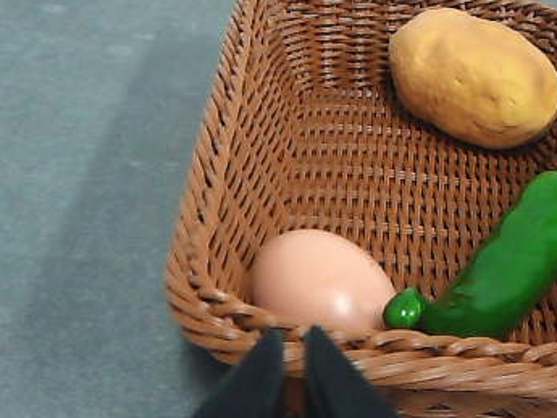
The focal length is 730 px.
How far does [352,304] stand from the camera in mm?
238

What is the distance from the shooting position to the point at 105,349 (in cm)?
27.2

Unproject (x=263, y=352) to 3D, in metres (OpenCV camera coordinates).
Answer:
(-0.002, 0.022, 0.112)

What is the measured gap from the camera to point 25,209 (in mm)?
334

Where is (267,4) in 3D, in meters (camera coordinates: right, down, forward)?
(-0.006, -0.115, 0.406)

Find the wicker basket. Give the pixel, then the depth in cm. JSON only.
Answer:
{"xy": [251, 133], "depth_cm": 31.5}

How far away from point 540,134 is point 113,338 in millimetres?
231

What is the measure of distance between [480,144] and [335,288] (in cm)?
17.1

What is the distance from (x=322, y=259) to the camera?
25.1 cm

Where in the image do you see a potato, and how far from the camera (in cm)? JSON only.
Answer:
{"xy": [475, 78], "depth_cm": 35.4}

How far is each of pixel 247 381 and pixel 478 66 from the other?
28.7 cm

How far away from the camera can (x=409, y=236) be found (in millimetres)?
329

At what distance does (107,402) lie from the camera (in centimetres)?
25.3

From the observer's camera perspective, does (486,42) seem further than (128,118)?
No

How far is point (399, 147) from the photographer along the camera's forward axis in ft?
1.266

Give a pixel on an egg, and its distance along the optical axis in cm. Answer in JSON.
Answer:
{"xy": [320, 281], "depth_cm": 24.4}

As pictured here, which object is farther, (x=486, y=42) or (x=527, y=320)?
(x=486, y=42)

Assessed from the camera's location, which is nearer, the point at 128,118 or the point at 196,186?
the point at 196,186

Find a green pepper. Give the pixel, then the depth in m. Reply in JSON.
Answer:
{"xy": [514, 257], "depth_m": 0.275}

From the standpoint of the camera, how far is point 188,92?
1.433 feet

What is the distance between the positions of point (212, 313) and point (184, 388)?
0.061 metres
